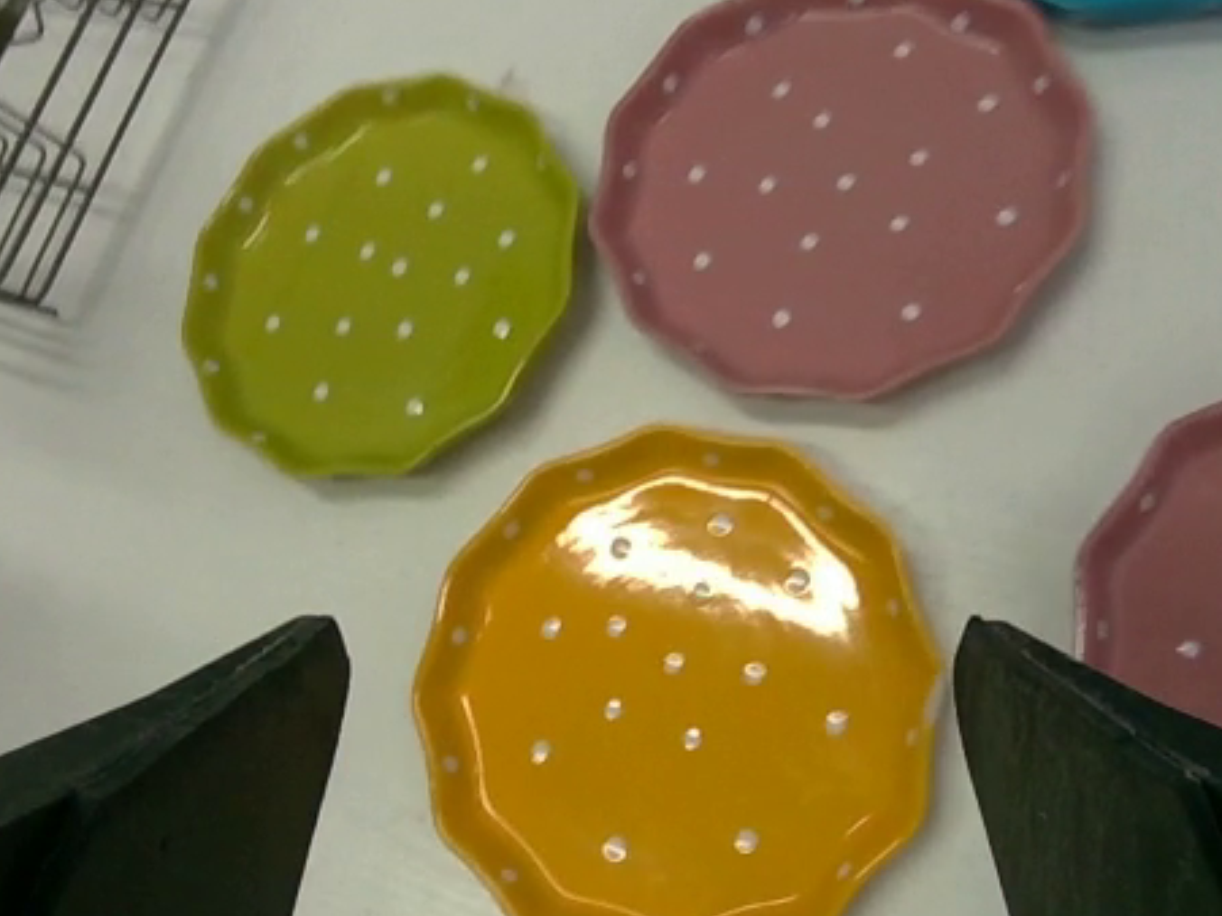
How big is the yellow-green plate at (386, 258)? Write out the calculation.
Actual size ~ 18.6 cm
Edges: (266, 451), (496, 99)
Apparent size = sqrt((496 - 266)**2 + (451 - 99)**2) = 420 px
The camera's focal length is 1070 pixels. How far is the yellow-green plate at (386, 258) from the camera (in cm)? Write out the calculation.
Depth = focal length * actual size / apparent size = 1070 * 18.6 / 420 = 47.4 cm
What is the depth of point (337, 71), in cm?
52.9
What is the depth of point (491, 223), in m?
0.470
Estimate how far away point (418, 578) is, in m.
0.442
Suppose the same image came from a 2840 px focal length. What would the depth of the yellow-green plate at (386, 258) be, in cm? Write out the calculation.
Depth = focal length * actual size / apparent size = 2840 * 18.6 / 420 = 125.8 cm
